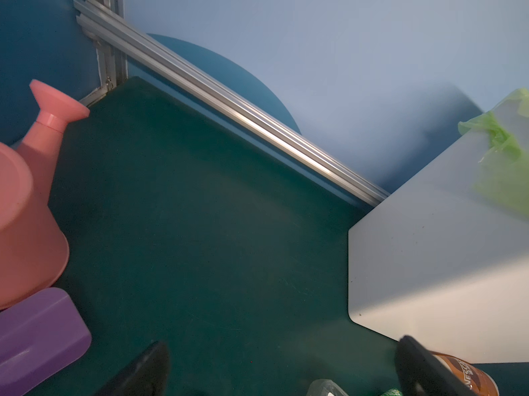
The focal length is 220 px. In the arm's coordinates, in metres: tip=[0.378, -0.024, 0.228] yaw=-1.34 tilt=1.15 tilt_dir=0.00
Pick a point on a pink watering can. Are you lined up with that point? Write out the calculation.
Pink watering can: pixel (15, 245)
Where the gripper would land if lowered vertically: (189, 376)
Offset right in the image ≈ -0.151 m
Offset up in the image ≈ 0.068 m
Image right, in the arm's axes = (cos(yaw), sin(yaw)) = (cos(-1.34), sin(-1.34)) = (0.229, -0.973)
Image up, in the arm's axes = (-sin(yaw), cos(yaw)) = (0.973, 0.229)
Move = offset right * image right + offset up * image up = -0.151 * (0.229, -0.973) + 0.068 * (0.973, 0.229) = (0.032, 0.162) m
Goal = tip + move = (0.378, -0.024) + (0.032, 0.162) = (0.410, 0.138) m
Distance to move = sqrt(0.032^2 + 0.162^2) = 0.165 m
Lined up (within 0.02 m)? 0.165 >= 0.02, so no
